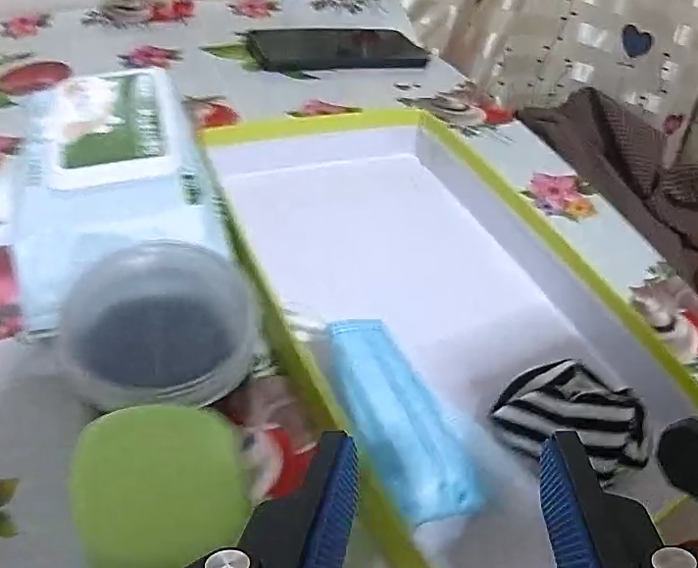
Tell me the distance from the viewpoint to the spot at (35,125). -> 26.1 centimeters
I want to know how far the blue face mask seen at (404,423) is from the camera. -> 20.2 centimeters
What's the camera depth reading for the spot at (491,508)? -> 21.7 centimeters
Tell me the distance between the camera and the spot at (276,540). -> 8.8 centimeters
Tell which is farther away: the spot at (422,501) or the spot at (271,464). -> the spot at (271,464)
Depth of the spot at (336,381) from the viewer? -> 22.1 centimeters
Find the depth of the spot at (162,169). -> 24.8 centimeters
